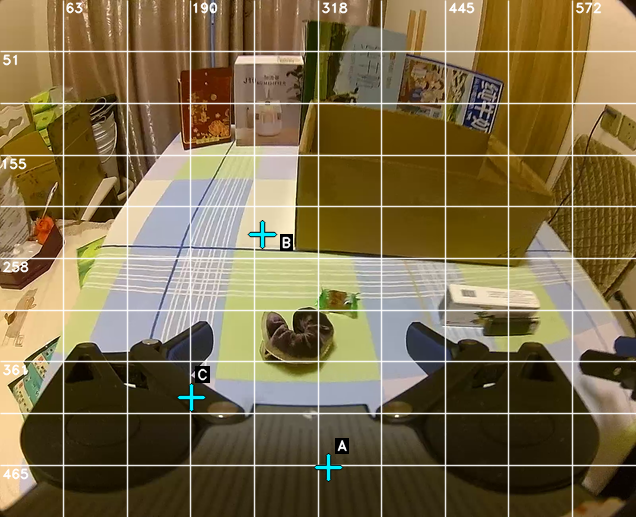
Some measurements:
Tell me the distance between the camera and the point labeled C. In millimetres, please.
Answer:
63
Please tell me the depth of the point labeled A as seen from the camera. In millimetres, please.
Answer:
44
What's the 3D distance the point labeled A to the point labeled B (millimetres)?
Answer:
352
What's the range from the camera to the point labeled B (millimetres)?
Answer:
384
